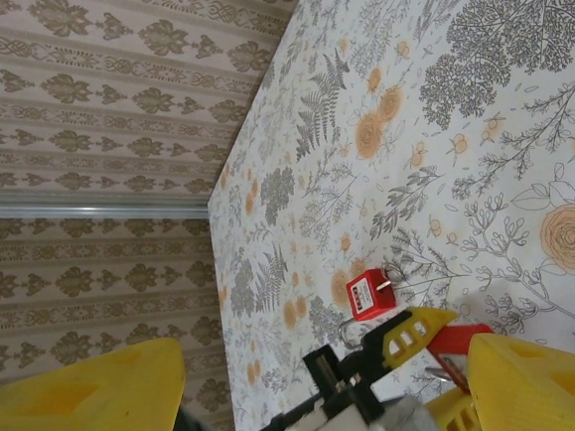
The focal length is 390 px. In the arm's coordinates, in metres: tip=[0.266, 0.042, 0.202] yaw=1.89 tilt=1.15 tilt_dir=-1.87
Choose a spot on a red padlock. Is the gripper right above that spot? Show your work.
Red padlock: pixel (371, 298)
Going straight down, the gripper lands: right of the picture
Error right in the picture ≈ -0.212 m
Error up in the picture ≈ -0.019 m
Picture right, in the arm's axes = (cos(yaw), sin(yaw)) = (cos(1.89), sin(1.89)) = (-0.314, 0.949)
Picture up, in the arm's axes = (-sin(yaw), cos(yaw)) = (-0.949, -0.314)
Move = error right × picture right + error up × picture up = -0.212 × (-0.314, 0.949) + (-0.019) × (-0.949, -0.314) = (0.085, -0.195) m
Target = tip + move = (0.266, 0.042) + (0.085, -0.195) = (0.351, -0.153) m
Length of the move = √(0.085² + (-0.195)²) = 0.213 m
Lined up (within 0.02 m)? 0.213 ≥ 0.02, so no
